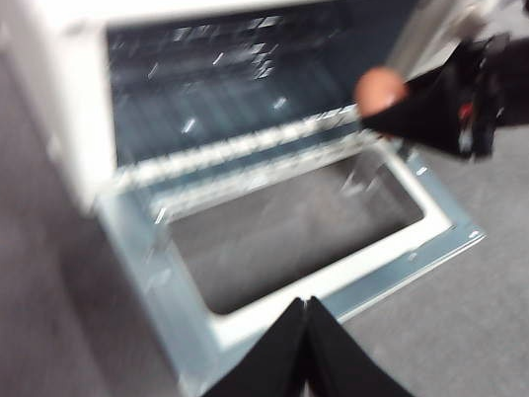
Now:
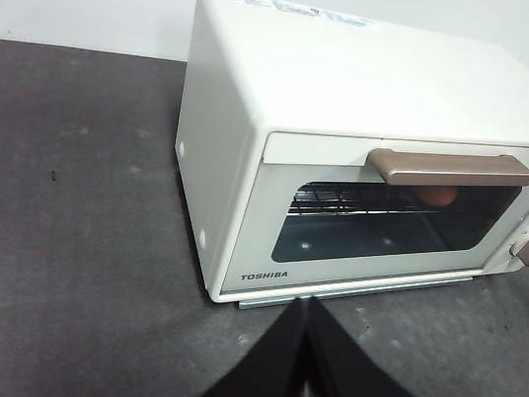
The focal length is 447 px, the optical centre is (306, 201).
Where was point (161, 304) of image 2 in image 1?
[34, 222]
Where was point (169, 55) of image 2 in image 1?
out of view
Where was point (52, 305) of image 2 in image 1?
out of view
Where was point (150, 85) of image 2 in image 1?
out of view
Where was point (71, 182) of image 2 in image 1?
out of view
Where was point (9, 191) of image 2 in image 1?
out of view
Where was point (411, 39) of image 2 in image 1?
out of view
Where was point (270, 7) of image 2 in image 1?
out of view
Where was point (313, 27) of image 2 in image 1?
out of view
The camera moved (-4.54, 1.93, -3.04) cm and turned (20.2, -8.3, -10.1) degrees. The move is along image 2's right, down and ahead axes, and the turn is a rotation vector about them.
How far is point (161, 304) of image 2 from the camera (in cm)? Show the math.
In image 1: (34, 222)
Lens distortion: small
With the camera's turn undone = (34, 222) rotated by (-20.2, 8.3, 10.1) degrees = (90, 337)
Shift in x = 90 - 161 = -71 px
Pixels from centre = 90 - 306 = -216 px
Depth = (focal length * move right - pixels from centre * move ahead) / shift = (447 * (-4.54) - (-216) * (-3.04)) / (-71) = (-2029.38 - 656.64) / (-71) = -2686.02 / (-71) = 37.8 cm
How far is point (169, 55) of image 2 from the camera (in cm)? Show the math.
In image 1: out of view, so can't triangulate
Depth by eye: about 70.4 cm
